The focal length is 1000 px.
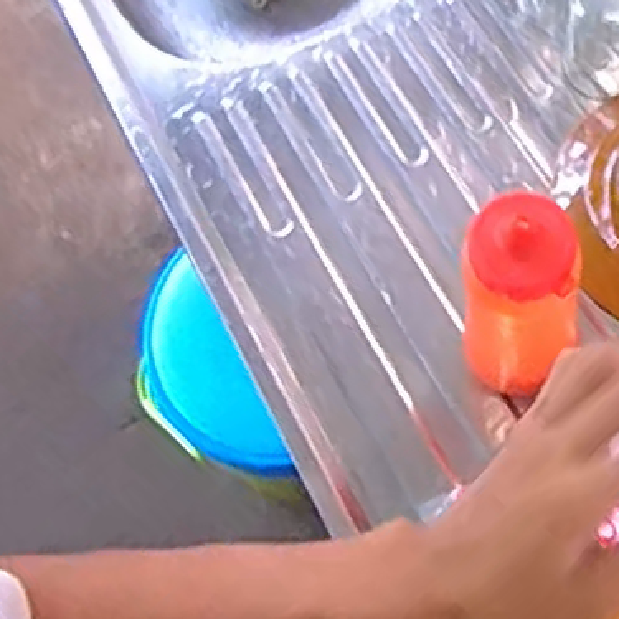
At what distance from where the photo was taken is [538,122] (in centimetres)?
77.0

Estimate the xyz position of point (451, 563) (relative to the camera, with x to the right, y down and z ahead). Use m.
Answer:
(0.059, 0.102, 0.415)

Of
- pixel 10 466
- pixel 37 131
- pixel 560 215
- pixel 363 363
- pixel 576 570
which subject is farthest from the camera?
pixel 37 131

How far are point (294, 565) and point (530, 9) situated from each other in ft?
1.80

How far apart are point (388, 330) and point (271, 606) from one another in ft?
0.96

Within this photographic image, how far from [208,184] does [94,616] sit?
426 mm

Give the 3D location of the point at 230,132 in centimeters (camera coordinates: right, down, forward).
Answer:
(-6.3, -14.4, 81.9)

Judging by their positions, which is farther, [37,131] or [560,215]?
[37,131]

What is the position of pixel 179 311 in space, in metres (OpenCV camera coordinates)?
(-0.153, -0.002, 1.260)

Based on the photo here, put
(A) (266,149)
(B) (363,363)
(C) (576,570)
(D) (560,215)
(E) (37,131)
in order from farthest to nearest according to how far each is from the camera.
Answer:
(E) (37,131) → (A) (266,149) → (B) (363,363) → (D) (560,215) → (C) (576,570)

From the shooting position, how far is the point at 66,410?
5.663ft

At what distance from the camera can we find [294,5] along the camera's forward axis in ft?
3.35

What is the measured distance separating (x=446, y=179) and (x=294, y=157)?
0.403 ft

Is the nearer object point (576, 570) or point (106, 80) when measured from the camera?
point (576, 570)

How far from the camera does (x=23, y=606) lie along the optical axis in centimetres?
43.0

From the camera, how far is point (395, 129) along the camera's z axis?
792 mm

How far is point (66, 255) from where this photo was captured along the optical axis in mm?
1760

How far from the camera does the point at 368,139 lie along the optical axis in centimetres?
79.0

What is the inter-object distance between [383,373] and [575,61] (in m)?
0.31

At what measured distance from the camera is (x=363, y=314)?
71.4 cm

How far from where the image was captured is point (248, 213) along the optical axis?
783 millimetres

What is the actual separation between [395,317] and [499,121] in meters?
0.19

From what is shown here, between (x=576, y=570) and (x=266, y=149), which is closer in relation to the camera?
(x=576, y=570)
